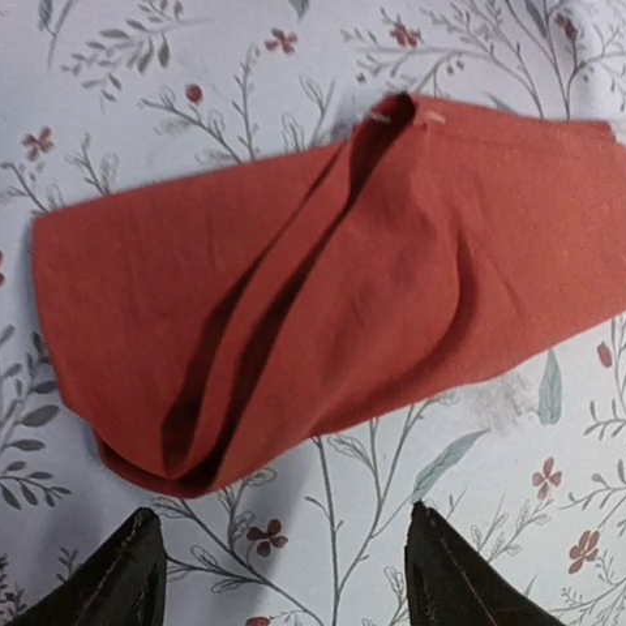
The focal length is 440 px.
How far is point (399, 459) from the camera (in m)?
0.131
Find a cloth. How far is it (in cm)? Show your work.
Pixel: (252, 338)
Edge pixels: (320, 149), (407, 403)
Size in the image = sqrt((407 - 320)^2 + (403 - 149)^2) = 268 px
Actual size: about 8.0 cm
Distance from the camera = focal length * actual size / size in the image = 440 * 8.0 / 268 = 13.1 cm
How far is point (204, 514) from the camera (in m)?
0.123
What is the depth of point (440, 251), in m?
0.123
